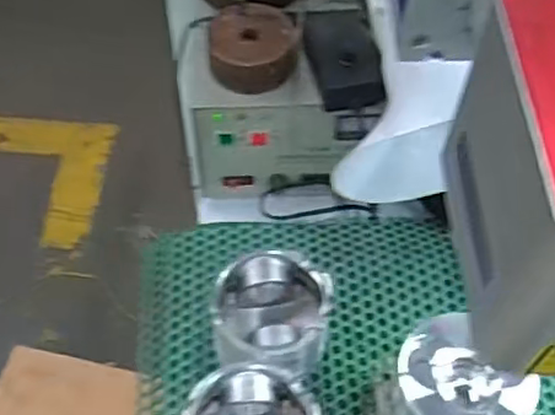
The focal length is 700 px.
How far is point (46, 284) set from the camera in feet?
5.014

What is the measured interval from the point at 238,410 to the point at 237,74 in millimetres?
267

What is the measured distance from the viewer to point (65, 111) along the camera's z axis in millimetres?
2204

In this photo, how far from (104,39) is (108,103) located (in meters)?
0.211

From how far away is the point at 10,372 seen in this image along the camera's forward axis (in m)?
1.339

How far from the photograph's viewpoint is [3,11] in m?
2.194

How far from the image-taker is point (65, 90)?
2.217 m

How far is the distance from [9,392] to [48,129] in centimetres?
74.0

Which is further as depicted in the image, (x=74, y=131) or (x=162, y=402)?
(x=74, y=131)

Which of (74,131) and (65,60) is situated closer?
(74,131)

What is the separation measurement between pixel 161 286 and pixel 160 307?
0.065ft

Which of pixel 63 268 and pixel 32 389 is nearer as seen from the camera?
pixel 32 389

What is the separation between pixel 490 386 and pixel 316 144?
0.861ft

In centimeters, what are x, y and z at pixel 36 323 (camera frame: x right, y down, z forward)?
(-52.7, 25.3, 150.8)

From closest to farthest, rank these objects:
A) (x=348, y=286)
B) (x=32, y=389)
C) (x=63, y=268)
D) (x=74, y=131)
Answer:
(x=348, y=286)
(x=32, y=389)
(x=63, y=268)
(x=74, y=131)

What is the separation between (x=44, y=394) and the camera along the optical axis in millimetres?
1312

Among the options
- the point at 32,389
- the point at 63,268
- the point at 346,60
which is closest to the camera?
the point at 346,60

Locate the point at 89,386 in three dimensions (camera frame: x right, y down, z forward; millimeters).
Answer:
(-361, 343, 1328)

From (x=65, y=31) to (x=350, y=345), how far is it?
6.388 feet

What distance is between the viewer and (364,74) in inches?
22.09

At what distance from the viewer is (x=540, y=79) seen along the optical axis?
0.228m

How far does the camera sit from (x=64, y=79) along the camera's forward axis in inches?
87.54

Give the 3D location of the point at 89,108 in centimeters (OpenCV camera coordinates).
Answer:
(-60.3, -31.6, 221.6)
